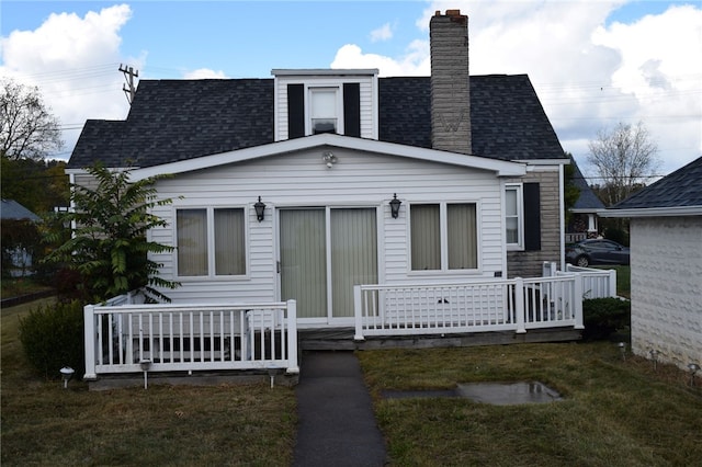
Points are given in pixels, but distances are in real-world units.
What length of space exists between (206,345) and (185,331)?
41 cm

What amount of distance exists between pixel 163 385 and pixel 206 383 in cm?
51

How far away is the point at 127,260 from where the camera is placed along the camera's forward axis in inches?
392

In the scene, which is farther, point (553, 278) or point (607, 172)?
point (607, 172)

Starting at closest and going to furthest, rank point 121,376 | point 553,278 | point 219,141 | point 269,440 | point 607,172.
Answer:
point 269,440 → point 121,376 → point 553,278 → point 219,141 → point 607,172

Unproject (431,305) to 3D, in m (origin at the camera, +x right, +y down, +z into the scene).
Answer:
(1.32, 1.18, 11.16)

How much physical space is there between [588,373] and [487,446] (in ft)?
10.4

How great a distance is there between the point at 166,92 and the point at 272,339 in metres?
10.5

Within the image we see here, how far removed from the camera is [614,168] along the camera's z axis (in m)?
47.2

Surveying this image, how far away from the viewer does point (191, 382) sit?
8.30 m

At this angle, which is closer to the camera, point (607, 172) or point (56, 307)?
point (56, 307)

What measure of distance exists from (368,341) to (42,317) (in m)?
4.52

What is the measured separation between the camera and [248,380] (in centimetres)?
835

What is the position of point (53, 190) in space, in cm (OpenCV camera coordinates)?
(-1931, -281, 4422)

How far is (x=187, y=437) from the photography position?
242 inches

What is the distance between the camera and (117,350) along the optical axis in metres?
8.97

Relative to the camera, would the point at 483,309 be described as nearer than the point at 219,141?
Yes

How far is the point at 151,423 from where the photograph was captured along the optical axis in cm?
663

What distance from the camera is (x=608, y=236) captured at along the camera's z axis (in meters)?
36.9

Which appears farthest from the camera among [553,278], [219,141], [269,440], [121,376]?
[219,141]

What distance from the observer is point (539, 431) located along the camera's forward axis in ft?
20.1

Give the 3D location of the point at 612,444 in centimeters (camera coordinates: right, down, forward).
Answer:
(218, 176, 569)

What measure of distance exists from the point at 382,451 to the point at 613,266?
23.6m
